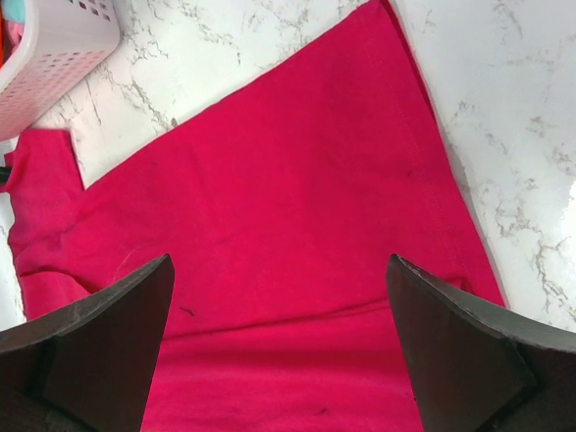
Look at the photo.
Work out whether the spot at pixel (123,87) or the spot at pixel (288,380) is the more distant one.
the spot at pixel (123,87)
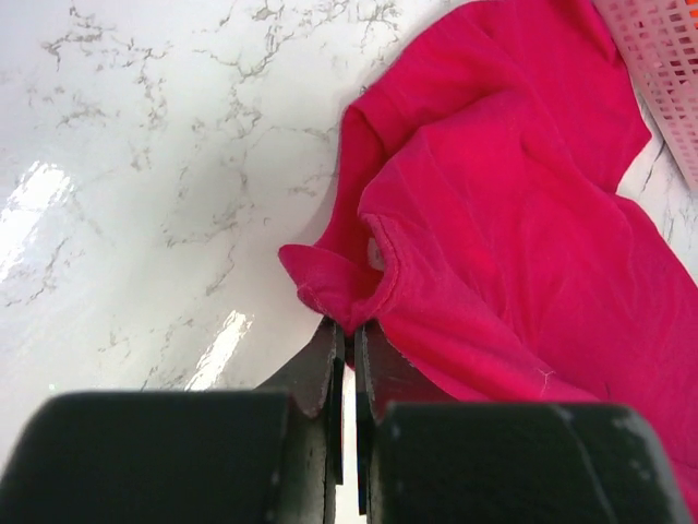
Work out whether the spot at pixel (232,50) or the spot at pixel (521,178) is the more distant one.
the spot at pixel (521,178)
